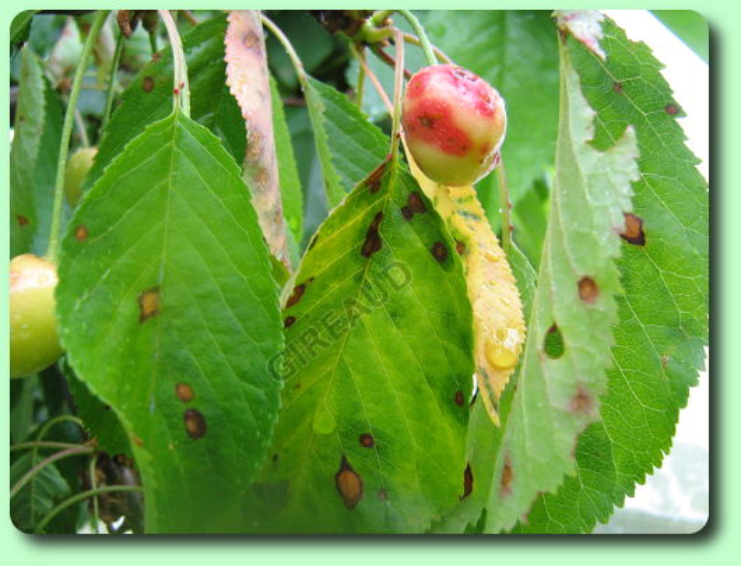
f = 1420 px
Input: In this picture, how far from the camera is the unripe green cherry at <32, 315>?
(A) 42.6 centimeters
(B) 11.0 centimeters
(C) 5.6 centimeters
(D) 21.6 centimeters
Output: (D) 21.6 centimeters
Input: How far does the green leaf at <649, 291> lie from the point of view of this shot?
(A) 49.5 centimeters
(B) 22.6 centimeters
Output: (B) 22.6 centimeters
Input: What distance separates the brown spot on leaf at <348, 484> from the camera?
(A) 42.4 centimeters
(B) 22.3 centimeters
Output: (B) 22.3 centimeters
Input: Give me a length estimate for the unripe green cherry at <32, 315>.
Output: 1.8 centimeters
Input: So how far is the green leaf at <649, 291> from the yellowing leaf at <483, 288>?
(A) 9.6 centimeters
(B) 2.7 centimeters
(C) 5.1 centimeters
Output: (B) 2.7 centimeters
